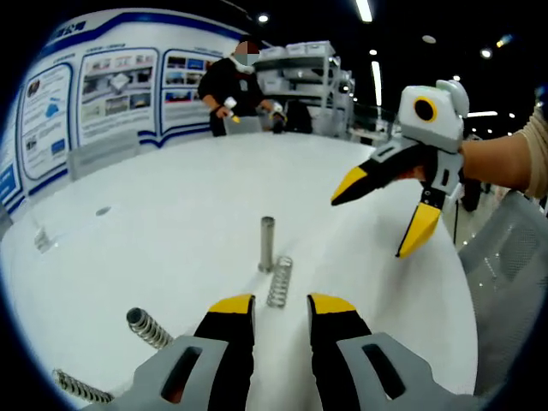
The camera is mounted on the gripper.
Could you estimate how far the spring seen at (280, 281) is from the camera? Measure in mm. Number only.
155

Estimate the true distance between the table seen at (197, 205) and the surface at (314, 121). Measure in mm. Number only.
2183

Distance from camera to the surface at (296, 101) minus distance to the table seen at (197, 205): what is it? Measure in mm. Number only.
1710

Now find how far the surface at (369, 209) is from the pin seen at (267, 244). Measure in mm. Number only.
236

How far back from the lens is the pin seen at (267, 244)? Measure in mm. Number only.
156

